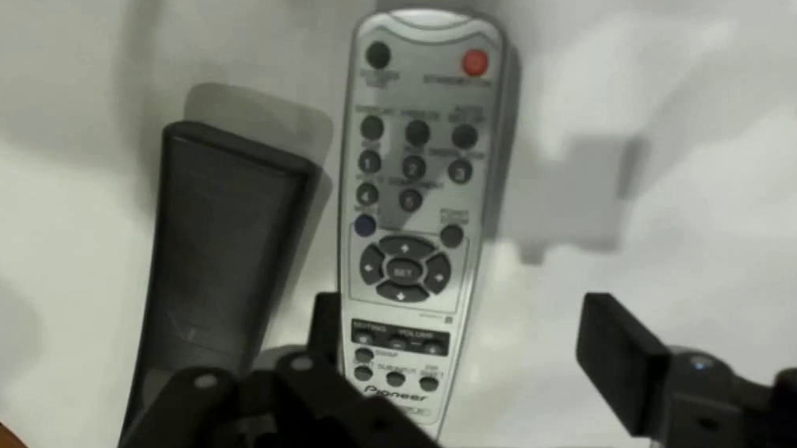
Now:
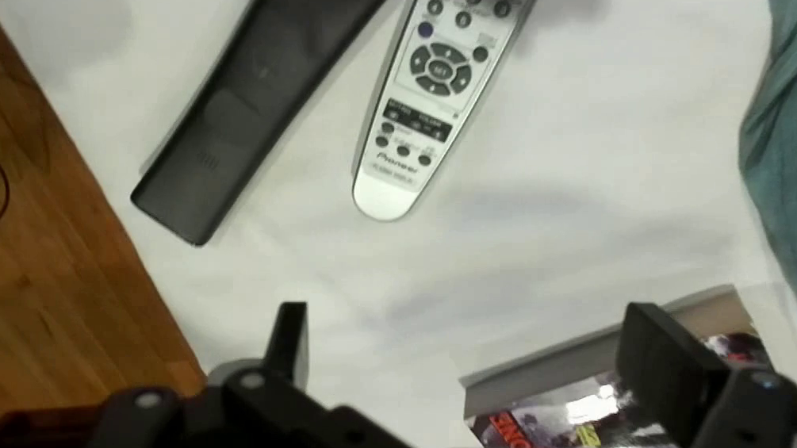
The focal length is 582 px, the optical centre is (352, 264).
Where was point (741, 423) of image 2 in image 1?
on the gripper
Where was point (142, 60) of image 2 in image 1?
[69, 355]
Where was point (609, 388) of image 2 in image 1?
out of view
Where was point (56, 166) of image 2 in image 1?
hidden
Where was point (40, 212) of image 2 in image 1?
out of view
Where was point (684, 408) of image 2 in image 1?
on the gripper
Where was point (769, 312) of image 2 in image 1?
out of view
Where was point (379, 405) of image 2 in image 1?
out of view
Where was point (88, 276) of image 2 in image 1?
out of view
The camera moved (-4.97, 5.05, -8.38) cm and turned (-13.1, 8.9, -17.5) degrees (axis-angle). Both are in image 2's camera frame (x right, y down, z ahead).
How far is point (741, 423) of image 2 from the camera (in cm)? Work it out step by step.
Same point in image 1: it moves with the camera, so can't triangulate
Depth ≈ 9.4 cm
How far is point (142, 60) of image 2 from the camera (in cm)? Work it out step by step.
Same point in image 1: (69, 355)
Lens distortion: small
Without the rotation = (69, 355) rotated by (13.1, -8.9, 17.5) degrees = (-50, 112)
Disparity in x = -50 − 142 = -192 px
Pixels from centre = -50 − 352 = -402 px
Depth = (focal length × move right − pixels from centre × move ahead) / disparity = (582 × (-4.97) − (-402) × (-8.38)) / (-192) = (-2892.54 − 3368.76) / (-192) = -6261.3 / (-192) = 32.6 cm
